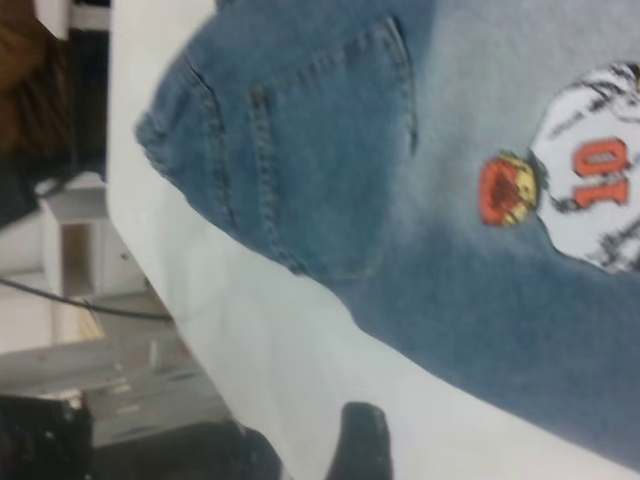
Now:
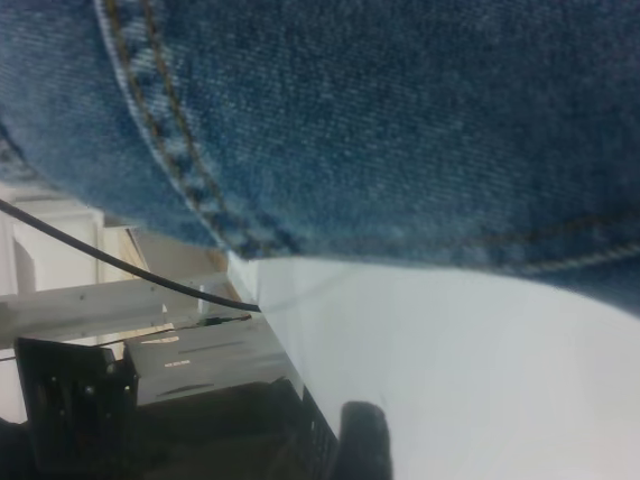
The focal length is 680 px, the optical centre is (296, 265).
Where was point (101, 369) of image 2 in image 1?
[59, 417]
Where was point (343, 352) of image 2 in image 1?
[224, 349]
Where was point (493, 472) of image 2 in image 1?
[296, 399]
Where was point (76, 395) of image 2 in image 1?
[38, 441]
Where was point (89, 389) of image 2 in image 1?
[48, 434]
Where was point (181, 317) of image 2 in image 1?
[133, 372]
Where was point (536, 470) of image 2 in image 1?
[311, 390]
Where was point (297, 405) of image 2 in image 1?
[240, 440]
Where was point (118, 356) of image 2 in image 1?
[75, 406]
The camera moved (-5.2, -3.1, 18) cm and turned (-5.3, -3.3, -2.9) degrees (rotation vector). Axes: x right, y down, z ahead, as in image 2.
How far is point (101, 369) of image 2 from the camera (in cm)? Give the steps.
In image 1: (59, 417)
Lens distortion: small
Corrected for the turn = (59, 417) rotated by (5.3, 3.3, 2.9) degrees = (100, 339)
Disparity in y = 339 - 369 = -30 px
Pixels from centre = 339 - 265 = 74 px
Depth = (focal length × move down - pixels from centre × move ahead) / disparity = (680 × (-3.1) - 74 × 18) / (-30) = (-2108 - 1332) / (-30) = -3440 / (-30) = 114.7 cm
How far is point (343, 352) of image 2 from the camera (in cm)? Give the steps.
In image 1: (224, 349)
Lens distortion: small
Corrected for the turn = (224, 349) rotated by (5.3, 3.3, 2.9) degrees = (261, 283)
Disparity in x = 261 - 343 = -82 px
Pixels from centre = 261 - 296 = -35 px
Depth = (focal length × move right - pixels from centre × move ahead) / disparity = (680 × (-5.2) - (-35) × 18) / (-82) = (-3536 - (-630)) / (-82) = -2906 / (-82) = 35.4 cm
